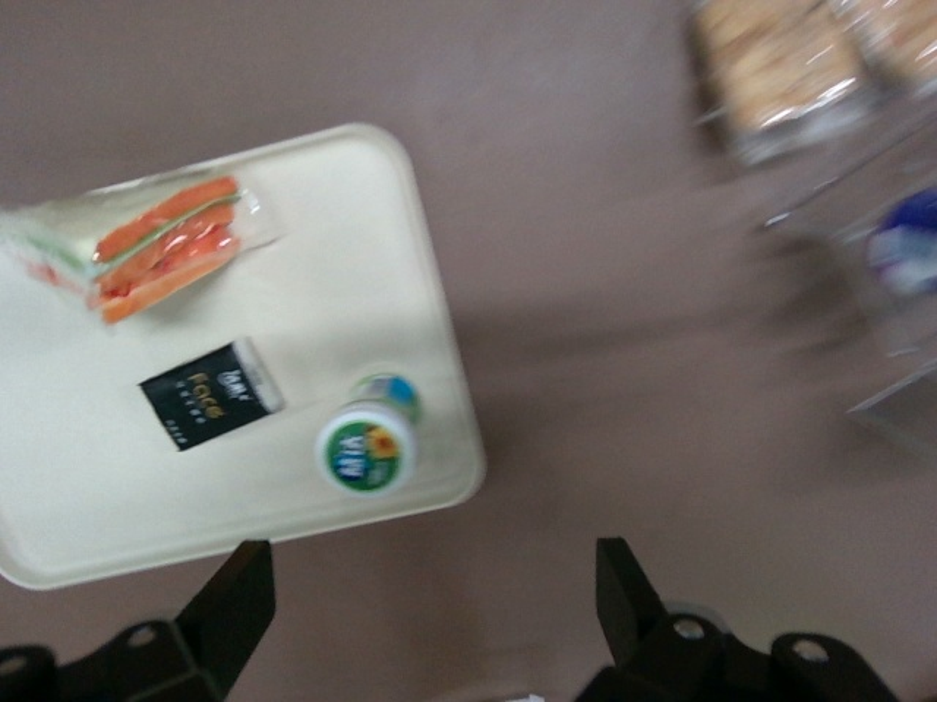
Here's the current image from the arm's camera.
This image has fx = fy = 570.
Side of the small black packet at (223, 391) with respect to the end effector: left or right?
left

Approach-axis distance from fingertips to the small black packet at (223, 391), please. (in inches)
8.3

